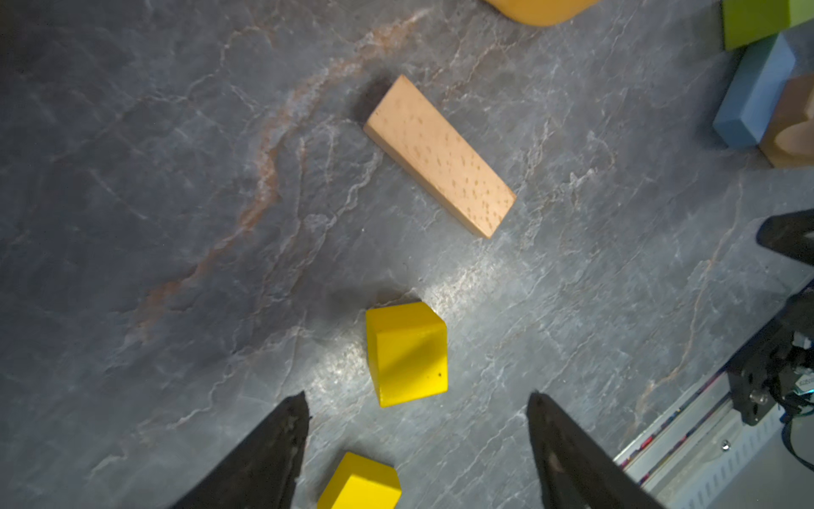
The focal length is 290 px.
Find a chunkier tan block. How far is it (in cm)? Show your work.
Pixel: (408, 128)
Endpoints: (381, 101), (503, 217)
Size in pixels = √((503 - 381)² + (217 - 101)²) = 168 px
Real size ≈ 7.4 cm
Distance from the camera = focal length · real size / size in pixels = 290 · 7.4 / 168 = 12.8 cm
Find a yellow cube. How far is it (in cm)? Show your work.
Pixel: (363, 486)
Endpoints: (330, 480), (399, 480)
Size in pixels = 399 - 330 = 69 px
Real size ≈ 3.5 cm
Distance from the camera = focal length · real size / size in pixels = 290 · 3.5 / 69 = 14.7 cm
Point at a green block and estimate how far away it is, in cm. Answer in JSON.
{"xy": [742, 32], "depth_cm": 17.9}
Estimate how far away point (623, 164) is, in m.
0.178
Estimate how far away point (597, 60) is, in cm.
16.2
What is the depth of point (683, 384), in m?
0.227
